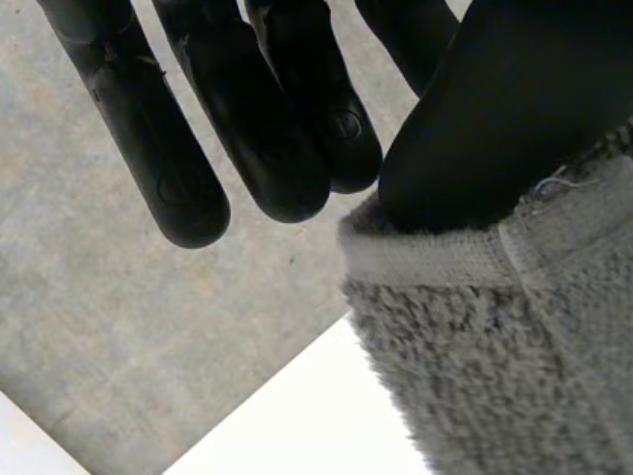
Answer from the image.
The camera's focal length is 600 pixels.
Tell me the distance between the spot at pixel 355,69 and the spot at pixel 59,383. Measure in centimetres. Round it.
Answer: 53 centimeters
camera to the spot at pixel 311,474 distance pls
Measure in centimetres. Round it.
Answer: 52 centimeters
How far from the camera would you say the spot at pixel 72,140 is (centimetres)? Round it.
Answer: 71 centimeters
distance from the spot at pixel 311,474 to the spot at pixel 72,140 (centimetres)? Round it.
Answer: 47 centimeters
The spot at pixel 226,392 further away than the spot at pixel 280,451? Reply YES or NO.
Answer: YES
